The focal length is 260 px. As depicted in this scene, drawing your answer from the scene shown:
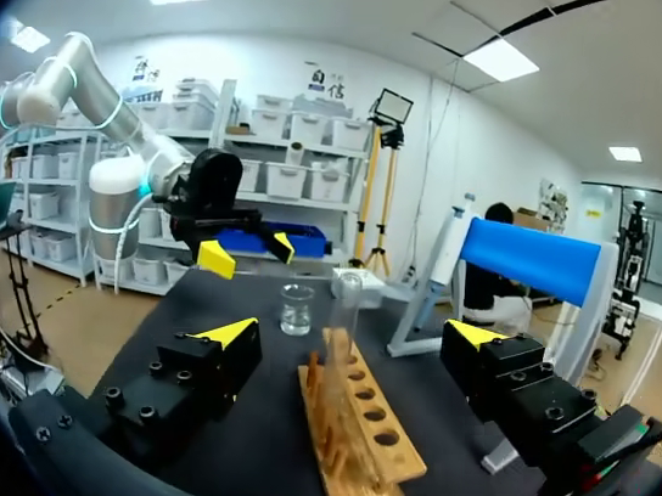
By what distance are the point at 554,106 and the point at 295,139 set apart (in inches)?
126.95

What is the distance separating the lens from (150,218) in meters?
1.633

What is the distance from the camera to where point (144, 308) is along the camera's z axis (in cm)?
163.0

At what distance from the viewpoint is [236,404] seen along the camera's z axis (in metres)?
0.275

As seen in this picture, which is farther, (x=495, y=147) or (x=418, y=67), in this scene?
(x=495, y=147)

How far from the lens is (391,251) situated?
2.657 meters

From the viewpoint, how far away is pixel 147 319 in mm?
400

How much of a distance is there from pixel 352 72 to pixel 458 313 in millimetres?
2603

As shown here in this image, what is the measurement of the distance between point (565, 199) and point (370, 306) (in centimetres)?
521.2

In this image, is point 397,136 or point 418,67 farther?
point 418,67

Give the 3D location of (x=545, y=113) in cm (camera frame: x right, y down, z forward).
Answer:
(288.3, -180.1, 219.1)

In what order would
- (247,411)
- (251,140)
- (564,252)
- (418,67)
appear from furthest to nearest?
(418,67), (251,140), (247,411), (564,252)

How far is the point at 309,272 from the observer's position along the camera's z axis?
2.315 metres

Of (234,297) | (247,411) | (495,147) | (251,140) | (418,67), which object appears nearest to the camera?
(247,411)

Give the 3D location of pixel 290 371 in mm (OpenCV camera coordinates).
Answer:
(-66, 193, 366)

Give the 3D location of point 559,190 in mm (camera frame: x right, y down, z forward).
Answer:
(4153, -1002, 3221)

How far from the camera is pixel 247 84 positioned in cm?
201.3

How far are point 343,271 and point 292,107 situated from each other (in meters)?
2.051

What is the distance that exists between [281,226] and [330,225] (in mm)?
489

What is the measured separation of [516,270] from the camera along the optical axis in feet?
0.832

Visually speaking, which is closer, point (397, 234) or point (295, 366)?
point (295, 366)

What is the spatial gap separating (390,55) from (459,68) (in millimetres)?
789

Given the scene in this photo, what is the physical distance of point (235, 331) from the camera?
9.7 cm
